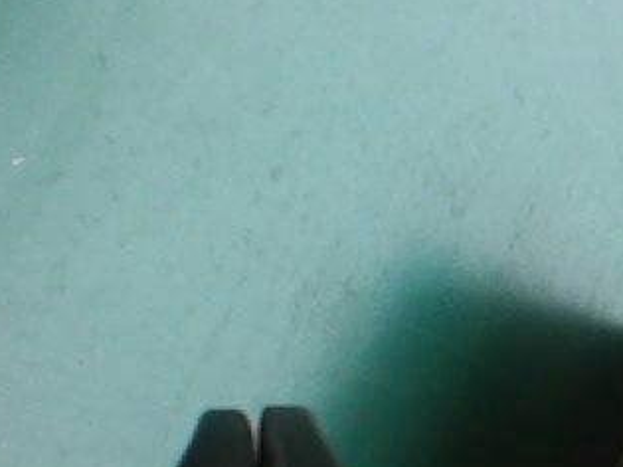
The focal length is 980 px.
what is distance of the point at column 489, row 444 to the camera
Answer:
About 0.31 m
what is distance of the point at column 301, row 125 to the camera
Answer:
About 0.29 m
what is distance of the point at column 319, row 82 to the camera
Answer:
About 0.30 m
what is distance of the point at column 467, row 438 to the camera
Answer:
About 0.31 m
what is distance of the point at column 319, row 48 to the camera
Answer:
About 0.30 m
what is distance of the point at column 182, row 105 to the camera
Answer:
About 0.27 m
